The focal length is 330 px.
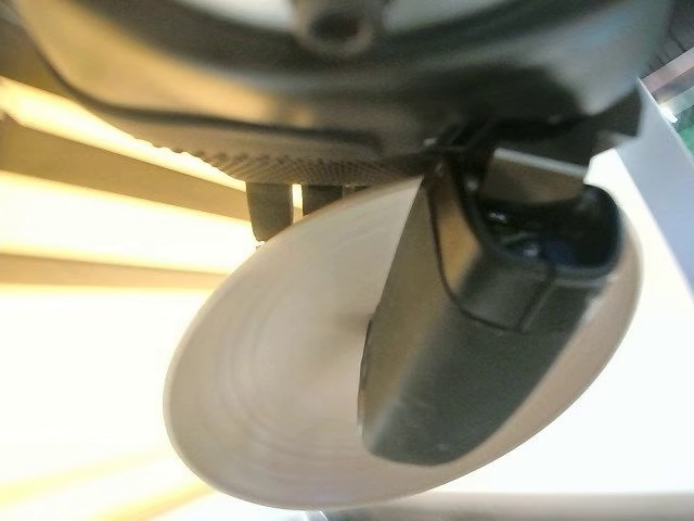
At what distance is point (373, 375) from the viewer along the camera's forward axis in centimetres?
8.6

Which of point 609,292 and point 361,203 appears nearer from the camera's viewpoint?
point 361,203

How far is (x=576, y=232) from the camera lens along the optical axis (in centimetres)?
5.6

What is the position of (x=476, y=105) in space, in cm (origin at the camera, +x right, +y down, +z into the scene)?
(1.7, -2.6, 5.0)

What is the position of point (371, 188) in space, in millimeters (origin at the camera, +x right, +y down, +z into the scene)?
(2, -24, 89)

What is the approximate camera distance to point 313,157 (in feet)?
0.219

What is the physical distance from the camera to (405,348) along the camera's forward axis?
0.225ft

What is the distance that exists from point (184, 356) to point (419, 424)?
7.9 centimetres

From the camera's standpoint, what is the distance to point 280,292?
114mm

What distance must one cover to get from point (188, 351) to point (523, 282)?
0.103 metres

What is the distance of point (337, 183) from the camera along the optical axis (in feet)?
0.271

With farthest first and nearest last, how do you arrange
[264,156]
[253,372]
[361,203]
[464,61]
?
[253,372] → [361,203] → [264,156] → [464,61]

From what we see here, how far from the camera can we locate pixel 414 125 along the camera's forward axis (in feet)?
0.177

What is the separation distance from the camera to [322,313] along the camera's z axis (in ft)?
0.441

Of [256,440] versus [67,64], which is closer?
[67,64]

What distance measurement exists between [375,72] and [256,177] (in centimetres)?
4.1

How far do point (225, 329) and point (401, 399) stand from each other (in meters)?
0.070
